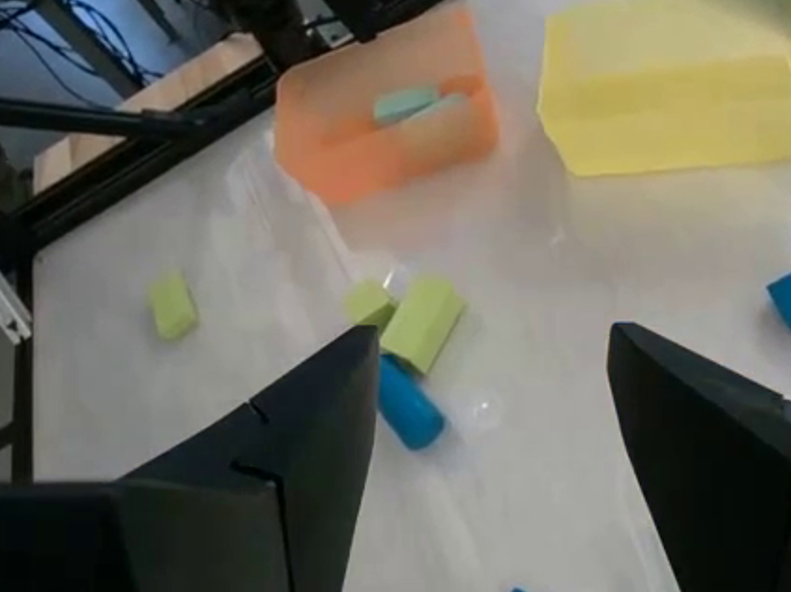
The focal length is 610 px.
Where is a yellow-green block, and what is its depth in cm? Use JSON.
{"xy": [427, 312], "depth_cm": 41.6}
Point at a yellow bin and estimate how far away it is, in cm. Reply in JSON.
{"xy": [689, 70], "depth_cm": 48.4}
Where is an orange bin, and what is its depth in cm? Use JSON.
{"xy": [352, 157], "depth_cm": 49.6}
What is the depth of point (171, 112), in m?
0.635
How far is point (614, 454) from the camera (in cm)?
35.5
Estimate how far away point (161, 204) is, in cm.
63.1
